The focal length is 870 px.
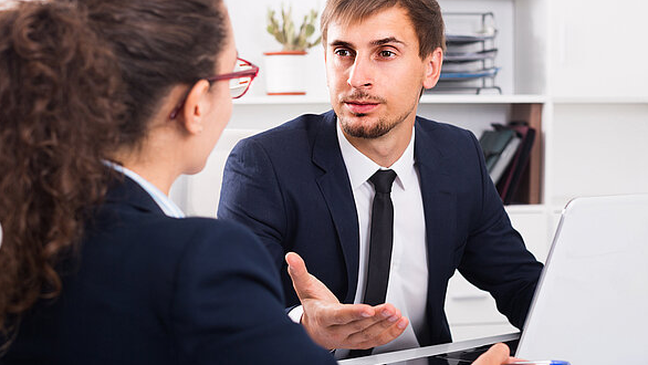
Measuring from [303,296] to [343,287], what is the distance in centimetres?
33

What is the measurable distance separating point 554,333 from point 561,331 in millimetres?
11

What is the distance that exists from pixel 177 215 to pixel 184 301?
17 centimetres

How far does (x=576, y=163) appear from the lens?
11.1 feet

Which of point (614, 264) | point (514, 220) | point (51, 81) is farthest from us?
point (514, 220)

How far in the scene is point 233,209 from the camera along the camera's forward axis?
1703 mm

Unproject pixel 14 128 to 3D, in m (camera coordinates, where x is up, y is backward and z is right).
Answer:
(0.05, -0.77, -0.27)

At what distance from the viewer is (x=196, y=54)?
0.91m

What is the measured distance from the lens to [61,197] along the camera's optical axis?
78 centimetres

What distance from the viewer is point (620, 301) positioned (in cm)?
115

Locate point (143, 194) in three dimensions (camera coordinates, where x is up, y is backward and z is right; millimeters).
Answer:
(-11, -854, -177)

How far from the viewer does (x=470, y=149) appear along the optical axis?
191 cm

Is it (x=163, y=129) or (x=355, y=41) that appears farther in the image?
(x=355, y=41)

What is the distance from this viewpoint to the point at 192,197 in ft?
7.04

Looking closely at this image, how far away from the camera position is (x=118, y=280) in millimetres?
773

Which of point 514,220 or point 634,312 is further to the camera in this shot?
point 514,220

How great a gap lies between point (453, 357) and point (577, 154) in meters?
2.22

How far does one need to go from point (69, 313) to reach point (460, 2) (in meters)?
2.66

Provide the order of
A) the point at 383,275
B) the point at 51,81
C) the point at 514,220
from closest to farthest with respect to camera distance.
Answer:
the point at 51,81 → the point at 383,275 → the point at 514,220

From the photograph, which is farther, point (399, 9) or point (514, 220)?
point (514, 220)

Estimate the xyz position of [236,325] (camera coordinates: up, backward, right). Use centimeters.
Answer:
(-12, -75, -8)

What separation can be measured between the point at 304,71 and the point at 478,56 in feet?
2.14

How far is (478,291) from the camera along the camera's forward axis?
9.78ft
